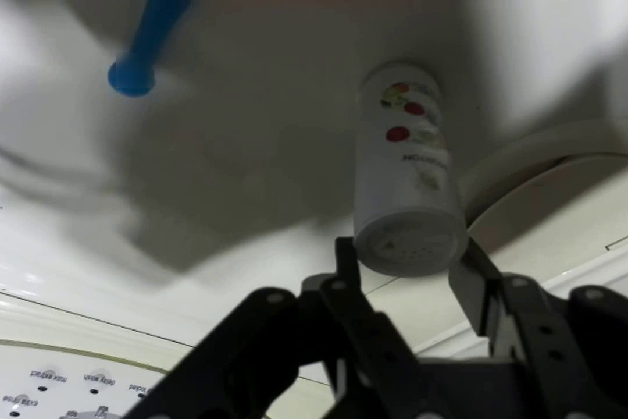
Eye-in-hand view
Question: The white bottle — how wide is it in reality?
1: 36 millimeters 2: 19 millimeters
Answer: 1: 36 millimeters

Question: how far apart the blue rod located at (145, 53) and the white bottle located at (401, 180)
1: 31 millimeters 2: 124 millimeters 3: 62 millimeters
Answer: 2: 124 millimeters

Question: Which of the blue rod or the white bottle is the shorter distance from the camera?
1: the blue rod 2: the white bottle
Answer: 2: the white bottle

